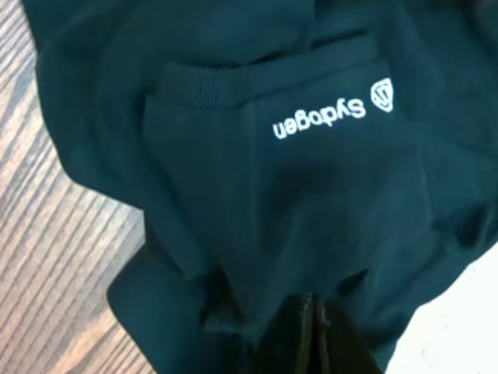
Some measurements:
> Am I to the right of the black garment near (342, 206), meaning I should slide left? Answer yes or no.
no
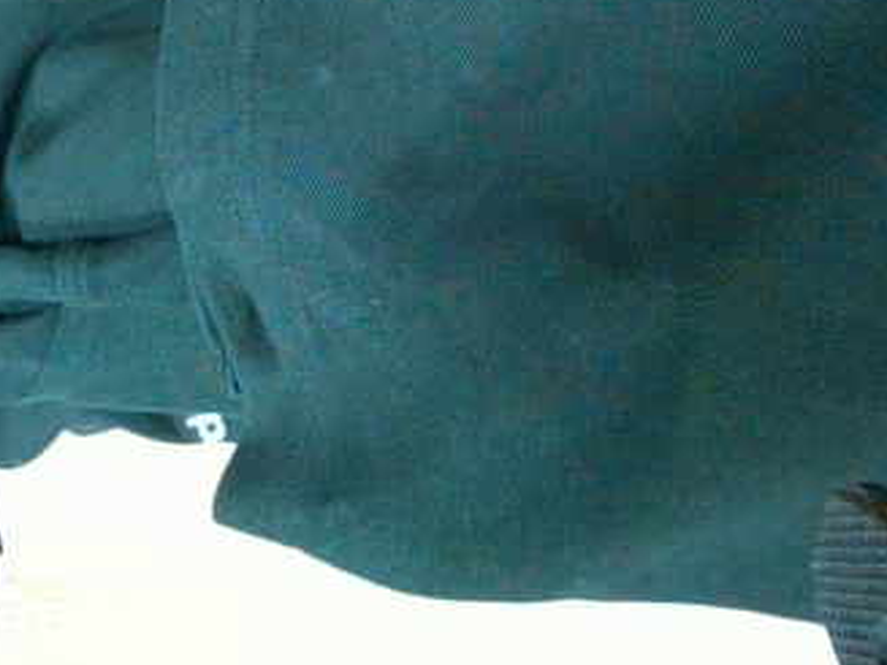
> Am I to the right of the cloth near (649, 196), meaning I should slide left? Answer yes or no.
no
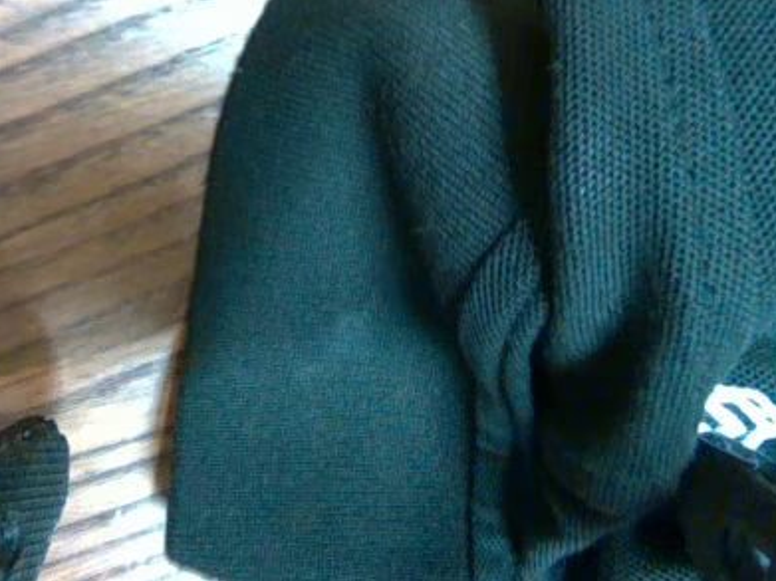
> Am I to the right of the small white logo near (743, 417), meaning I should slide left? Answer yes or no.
no
